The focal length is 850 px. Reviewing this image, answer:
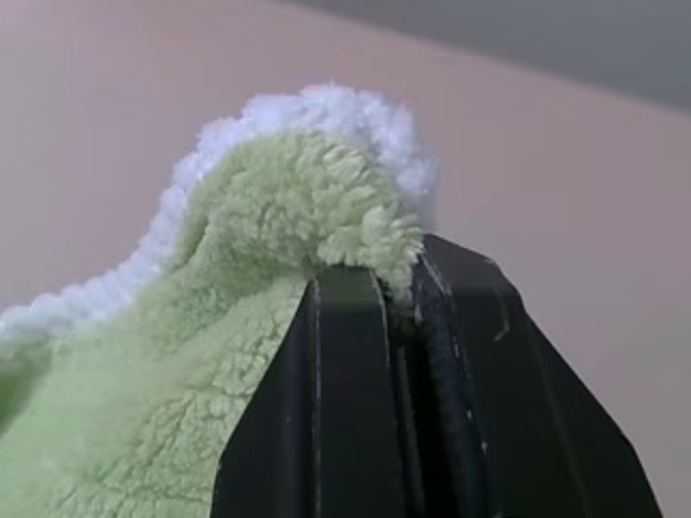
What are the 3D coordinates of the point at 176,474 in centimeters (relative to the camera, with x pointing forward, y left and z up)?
(10.1, 2.0, -2.6)

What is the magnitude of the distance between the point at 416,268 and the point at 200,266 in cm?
3.5

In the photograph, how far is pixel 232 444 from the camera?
7.0 centimetres

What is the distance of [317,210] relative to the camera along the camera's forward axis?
0.099 metres

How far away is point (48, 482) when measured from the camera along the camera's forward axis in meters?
0.108

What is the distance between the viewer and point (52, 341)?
0.463 ft

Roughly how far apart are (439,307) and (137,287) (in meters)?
0.063

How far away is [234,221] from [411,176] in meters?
0.023

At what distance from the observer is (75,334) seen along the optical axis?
5.50 inches

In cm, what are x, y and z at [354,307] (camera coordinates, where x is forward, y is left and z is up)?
(7.8, -0.1, -0.4)

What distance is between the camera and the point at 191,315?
114 mm

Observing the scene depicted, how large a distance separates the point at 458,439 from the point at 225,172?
5.3 centimetres

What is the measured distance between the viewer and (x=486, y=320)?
0.246 ft

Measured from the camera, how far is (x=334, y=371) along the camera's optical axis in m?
0.070

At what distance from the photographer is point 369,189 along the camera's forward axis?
97 mm

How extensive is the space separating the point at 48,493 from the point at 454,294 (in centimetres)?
6.2

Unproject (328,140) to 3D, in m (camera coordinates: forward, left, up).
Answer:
(0.102, 0.002, 0.014)
